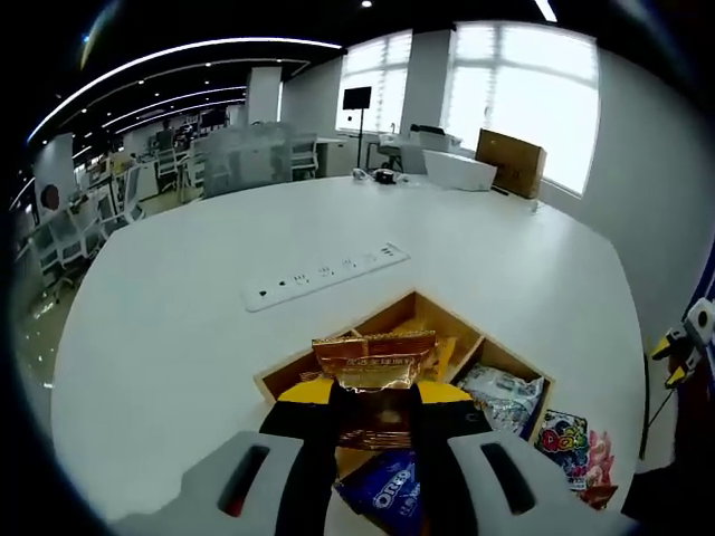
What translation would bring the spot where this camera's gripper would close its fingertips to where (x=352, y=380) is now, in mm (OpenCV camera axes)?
(-6, -1, -26)

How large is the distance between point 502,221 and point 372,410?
0.780m

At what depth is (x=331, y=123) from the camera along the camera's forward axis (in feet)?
12.233

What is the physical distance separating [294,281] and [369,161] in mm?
3230

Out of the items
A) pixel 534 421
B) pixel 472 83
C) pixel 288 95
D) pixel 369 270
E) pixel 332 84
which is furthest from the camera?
pixel 288 95

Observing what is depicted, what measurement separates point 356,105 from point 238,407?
353.0 cm

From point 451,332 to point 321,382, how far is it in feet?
0.615

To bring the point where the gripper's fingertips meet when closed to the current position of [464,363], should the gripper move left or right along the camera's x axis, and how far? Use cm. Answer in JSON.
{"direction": "right", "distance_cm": 8.6}

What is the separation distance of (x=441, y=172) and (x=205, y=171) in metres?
1.140

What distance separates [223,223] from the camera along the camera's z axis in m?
0.472

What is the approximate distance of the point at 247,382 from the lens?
0.624 ft

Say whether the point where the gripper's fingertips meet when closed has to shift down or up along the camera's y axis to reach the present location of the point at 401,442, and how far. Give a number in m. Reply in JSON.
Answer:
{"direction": "down", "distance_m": 0.028}

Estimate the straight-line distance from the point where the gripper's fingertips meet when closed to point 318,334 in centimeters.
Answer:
14.5

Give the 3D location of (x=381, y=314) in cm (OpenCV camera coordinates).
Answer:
(1.1, 4.4, 23.8)

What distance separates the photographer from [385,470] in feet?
0.327

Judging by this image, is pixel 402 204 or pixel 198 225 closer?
pixel 198 225

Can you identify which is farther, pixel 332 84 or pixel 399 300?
pixel 332 84

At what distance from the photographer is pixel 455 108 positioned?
2061 millimetres

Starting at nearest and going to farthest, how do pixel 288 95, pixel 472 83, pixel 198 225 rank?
pixel 198 225 < pixel 472 83 < pixel 288 95

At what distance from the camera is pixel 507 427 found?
127mm

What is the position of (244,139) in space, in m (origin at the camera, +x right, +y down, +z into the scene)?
(-0.582, -0.607, 0.835)

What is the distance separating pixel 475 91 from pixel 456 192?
6.405 feet

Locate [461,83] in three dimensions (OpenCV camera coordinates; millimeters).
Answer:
(1016, -2097, 1835)

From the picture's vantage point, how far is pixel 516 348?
25.8 centimetres

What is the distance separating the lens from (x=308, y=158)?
2.687 meters

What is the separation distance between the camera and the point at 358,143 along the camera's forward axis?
3153 millimetres

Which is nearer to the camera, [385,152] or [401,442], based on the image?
[401,442]
